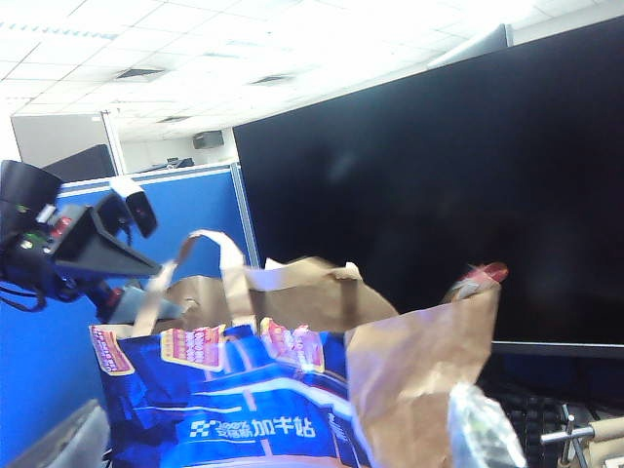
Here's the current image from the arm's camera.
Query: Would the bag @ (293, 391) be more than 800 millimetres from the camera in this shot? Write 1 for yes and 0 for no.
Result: 0
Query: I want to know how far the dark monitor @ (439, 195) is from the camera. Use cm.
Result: 55.9 centimetres from the camera.
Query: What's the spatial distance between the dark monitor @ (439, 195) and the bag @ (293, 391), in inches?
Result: Around 12.4 inches, point to point.
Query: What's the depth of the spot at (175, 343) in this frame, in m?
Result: About 0.376 metres from the camera.
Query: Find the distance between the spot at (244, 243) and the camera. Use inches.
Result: It's roughly 39.9 inches from the lens.
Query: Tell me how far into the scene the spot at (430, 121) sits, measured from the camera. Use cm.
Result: That's 54.1 centimetres.
